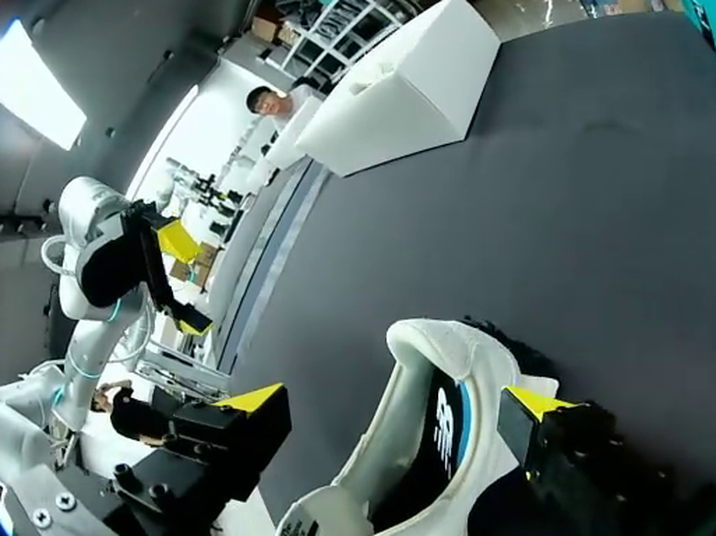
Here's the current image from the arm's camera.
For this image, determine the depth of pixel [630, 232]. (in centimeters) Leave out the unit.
15.0
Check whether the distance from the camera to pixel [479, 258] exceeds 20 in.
No.
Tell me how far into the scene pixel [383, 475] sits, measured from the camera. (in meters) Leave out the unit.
0.172
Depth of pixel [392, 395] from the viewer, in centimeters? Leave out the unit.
17.3
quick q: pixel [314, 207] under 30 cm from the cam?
No.
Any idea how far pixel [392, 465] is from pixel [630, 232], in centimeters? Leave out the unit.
25.4
